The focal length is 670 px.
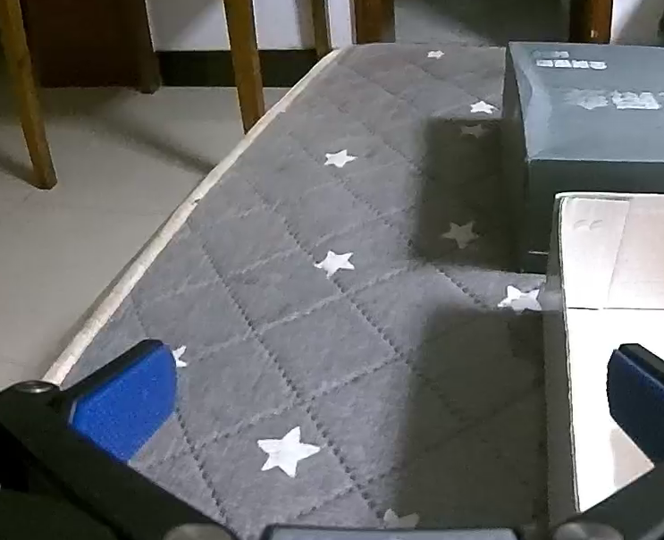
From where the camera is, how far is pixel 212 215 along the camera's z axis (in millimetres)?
430

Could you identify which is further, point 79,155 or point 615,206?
point 79,155

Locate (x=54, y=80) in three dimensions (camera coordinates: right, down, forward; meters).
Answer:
(-1.204, -0.777, 2.600)

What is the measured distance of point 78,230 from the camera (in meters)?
1.678

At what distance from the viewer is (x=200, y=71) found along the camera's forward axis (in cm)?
238.3

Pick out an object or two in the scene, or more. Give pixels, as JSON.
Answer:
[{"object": "white open box", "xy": [559, 343]}]

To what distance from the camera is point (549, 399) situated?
10.19 inches

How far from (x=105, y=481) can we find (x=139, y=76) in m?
2.528

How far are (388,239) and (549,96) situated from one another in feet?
0.427

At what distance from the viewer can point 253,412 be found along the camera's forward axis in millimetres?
293

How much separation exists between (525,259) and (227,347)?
0.162 m

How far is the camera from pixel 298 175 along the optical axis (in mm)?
460

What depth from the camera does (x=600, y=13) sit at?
6.214ft

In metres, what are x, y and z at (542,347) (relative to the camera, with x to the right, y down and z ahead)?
(0.100, 0.038, 0.306)

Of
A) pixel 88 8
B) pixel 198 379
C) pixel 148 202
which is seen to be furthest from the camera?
pixel 88 8

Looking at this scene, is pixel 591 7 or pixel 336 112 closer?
pixel 336 112

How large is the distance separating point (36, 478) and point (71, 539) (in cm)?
2.4

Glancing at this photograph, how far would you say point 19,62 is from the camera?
5.271ft
